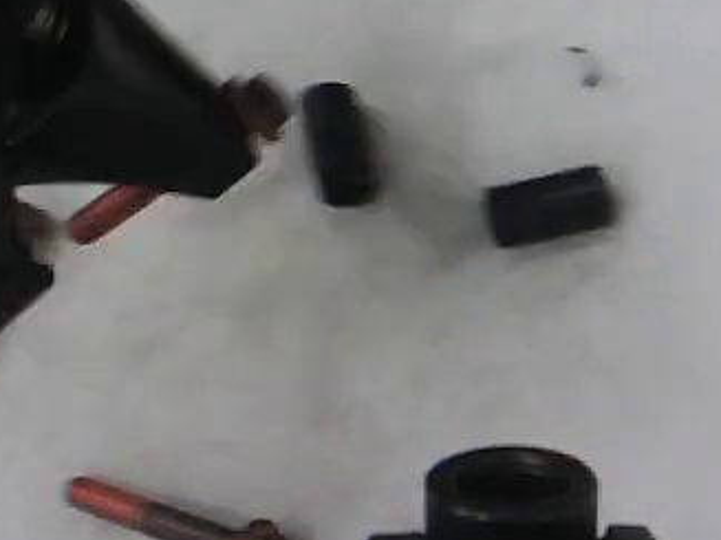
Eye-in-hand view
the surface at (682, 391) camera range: 27.5 centimeters
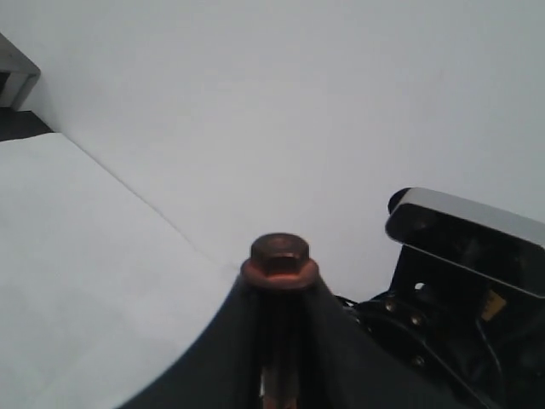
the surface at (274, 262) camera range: 10.3 centimeters
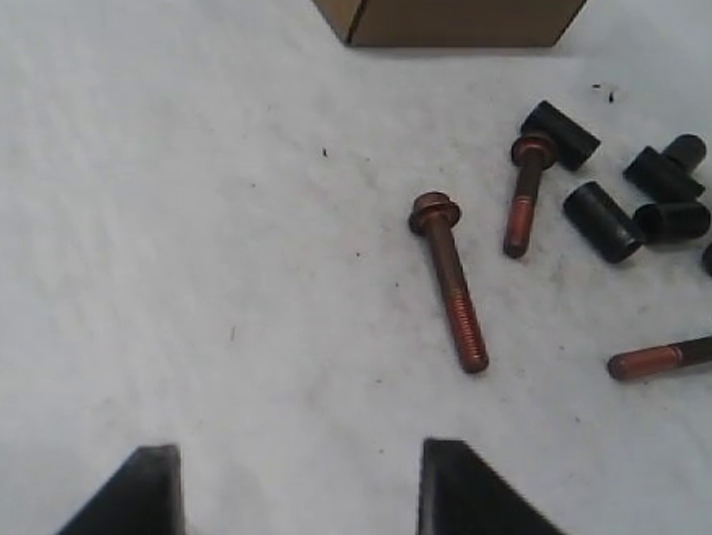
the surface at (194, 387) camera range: 22.8 centimeters
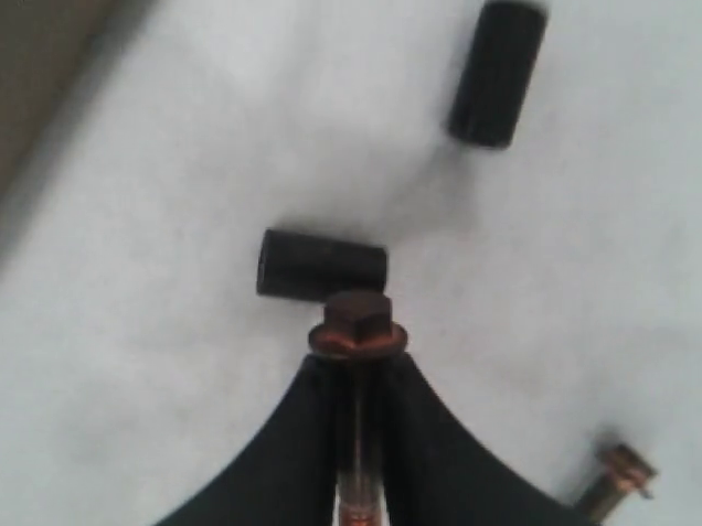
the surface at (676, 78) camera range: 20.5 centimeters
